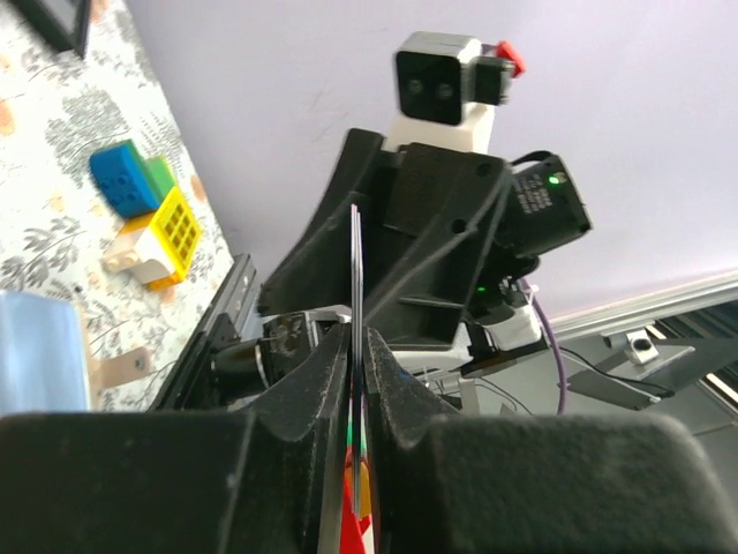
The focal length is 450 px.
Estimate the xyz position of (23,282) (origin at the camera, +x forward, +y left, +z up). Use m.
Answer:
(0.284, 0.214, -0.001)

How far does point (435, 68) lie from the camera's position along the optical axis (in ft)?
0.768

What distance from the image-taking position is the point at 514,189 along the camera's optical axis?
0.299 m

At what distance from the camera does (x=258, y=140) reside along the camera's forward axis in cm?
67.6

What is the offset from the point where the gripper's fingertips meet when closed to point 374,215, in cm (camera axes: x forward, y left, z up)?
(11.0, -1.0, 5.6)

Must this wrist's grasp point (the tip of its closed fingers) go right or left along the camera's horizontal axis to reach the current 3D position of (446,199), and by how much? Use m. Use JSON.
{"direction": "right", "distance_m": 0.044}

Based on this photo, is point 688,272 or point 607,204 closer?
point 607,204

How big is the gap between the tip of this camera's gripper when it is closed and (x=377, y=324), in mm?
42

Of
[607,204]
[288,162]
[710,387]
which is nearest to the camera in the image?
[288,162]

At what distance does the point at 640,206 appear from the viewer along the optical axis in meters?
0.742

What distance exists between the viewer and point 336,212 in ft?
0.772

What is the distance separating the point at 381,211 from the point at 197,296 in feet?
1.149

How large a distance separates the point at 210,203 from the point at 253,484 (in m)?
0.730

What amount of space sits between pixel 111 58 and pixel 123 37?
0.068 m

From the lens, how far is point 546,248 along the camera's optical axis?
309 mm

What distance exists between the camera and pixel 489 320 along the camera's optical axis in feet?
1.262

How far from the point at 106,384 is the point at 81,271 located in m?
0.089

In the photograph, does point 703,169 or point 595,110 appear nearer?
point 595,110

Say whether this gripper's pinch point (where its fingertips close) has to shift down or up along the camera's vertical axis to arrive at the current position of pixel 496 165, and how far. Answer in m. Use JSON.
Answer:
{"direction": "up", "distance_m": 0.074}

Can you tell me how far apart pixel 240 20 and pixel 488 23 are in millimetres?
336

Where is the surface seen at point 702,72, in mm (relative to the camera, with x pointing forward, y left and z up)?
(637, -489, 298)

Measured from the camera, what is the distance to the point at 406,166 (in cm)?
25.0

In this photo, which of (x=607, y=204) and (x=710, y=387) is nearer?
(x=607, y=204)

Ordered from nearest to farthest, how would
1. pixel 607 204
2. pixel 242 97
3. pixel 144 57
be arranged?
1. pixel 144 57
2. pixel 242 97
3. pixel 607 204

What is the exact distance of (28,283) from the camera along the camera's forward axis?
0.288 meters

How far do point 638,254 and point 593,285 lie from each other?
9.0 centimetres

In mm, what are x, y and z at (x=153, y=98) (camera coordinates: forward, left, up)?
(568, 262, 231)
